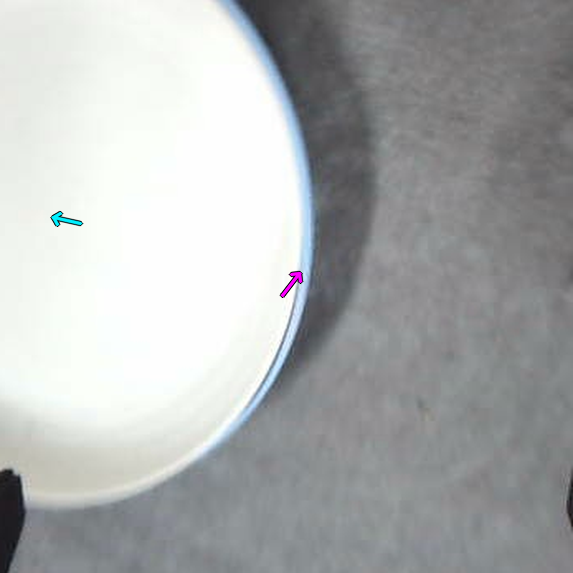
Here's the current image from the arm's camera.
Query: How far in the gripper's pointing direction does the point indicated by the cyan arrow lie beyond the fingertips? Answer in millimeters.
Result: 176 millimetres
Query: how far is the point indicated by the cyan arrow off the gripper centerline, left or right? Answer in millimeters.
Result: 93 millimetres left
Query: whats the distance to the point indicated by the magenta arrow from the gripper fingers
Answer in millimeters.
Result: 126 millimetres
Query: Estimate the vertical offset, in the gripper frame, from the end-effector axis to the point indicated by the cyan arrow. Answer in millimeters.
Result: 3 millimetres up
